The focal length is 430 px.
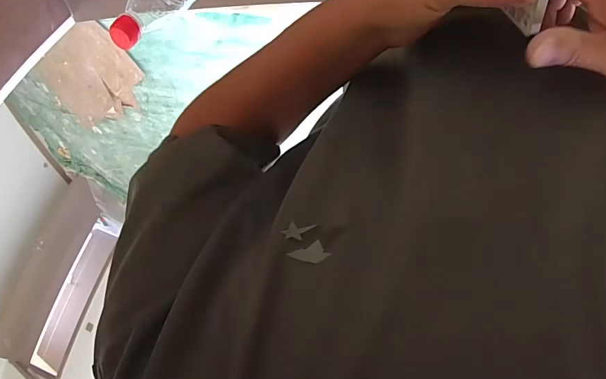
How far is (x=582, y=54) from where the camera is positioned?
190mm

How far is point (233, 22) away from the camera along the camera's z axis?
166.7cm

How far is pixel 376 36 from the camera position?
27.0 cm

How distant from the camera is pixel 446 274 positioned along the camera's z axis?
18.6 cm

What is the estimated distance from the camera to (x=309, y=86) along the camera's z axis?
323 millimetres

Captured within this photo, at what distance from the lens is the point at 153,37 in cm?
191.5

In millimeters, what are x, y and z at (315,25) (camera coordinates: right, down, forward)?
(6, -112, 278)

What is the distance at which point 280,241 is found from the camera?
22.5cm

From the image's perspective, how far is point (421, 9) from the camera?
0.775 feet

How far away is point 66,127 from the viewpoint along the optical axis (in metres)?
3.514
